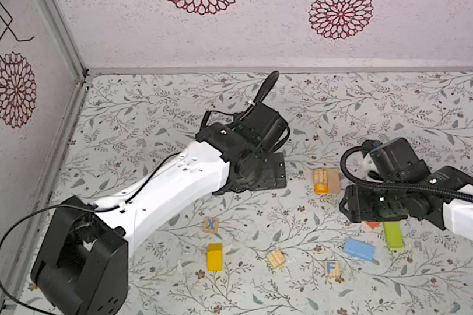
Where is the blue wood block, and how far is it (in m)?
(353, 247), 0.902 m
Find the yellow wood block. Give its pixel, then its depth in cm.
(214, 253), 88.4 cm
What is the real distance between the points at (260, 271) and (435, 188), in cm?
43.2
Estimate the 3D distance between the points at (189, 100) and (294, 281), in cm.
55.0
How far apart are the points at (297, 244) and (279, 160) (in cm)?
22.1
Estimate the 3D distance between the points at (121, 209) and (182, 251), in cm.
46.2
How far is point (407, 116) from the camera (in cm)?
114.0
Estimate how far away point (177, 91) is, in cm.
119.8
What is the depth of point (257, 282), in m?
0.865
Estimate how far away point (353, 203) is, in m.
0.778
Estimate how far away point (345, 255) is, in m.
0.900
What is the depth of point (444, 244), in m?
0.917
